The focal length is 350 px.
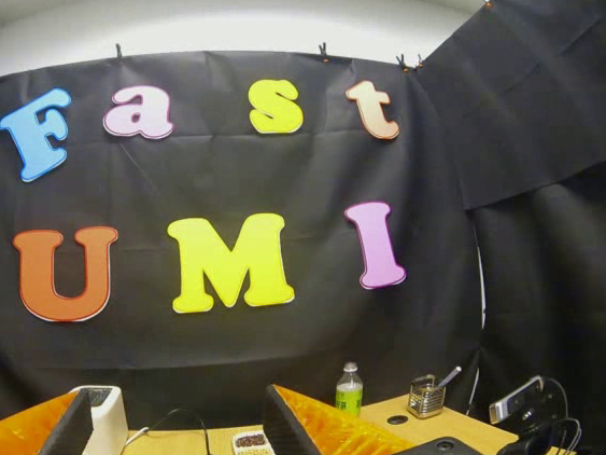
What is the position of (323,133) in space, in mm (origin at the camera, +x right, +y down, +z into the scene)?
(85, -356, 1136)

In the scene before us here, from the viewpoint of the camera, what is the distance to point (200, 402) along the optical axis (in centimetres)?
80.9

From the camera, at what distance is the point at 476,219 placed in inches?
44.56

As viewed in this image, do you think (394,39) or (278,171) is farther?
(394,39)

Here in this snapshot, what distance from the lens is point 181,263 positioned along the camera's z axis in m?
0.90

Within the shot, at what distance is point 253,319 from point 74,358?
520 mm

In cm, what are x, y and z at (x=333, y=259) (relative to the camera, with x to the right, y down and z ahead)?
(9.1, 10.3, 101.0)

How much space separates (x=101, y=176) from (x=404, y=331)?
108.7 centimetres

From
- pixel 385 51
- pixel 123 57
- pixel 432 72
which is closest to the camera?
pixel 123 57

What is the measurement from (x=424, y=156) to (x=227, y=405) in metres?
1.13

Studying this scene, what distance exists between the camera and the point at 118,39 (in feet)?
4.38

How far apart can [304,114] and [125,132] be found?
605 mm

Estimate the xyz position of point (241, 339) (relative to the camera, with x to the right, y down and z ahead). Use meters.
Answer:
(-0.155, 0.348, 0.892)

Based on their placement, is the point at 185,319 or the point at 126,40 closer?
the point at 185,319

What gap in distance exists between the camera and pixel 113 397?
56.6 cm

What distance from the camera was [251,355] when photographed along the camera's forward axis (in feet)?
2.90

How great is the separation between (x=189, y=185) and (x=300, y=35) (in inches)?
45.69

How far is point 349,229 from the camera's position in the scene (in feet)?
3.48

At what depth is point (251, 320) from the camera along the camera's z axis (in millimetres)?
914

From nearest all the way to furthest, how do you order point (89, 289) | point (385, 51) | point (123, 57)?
point (89, 289) < point (123, 57) < point (385, 51)

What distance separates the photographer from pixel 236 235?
97.2cm

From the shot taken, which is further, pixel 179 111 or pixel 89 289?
pixel 179 111

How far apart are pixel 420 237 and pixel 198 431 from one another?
3.064ft
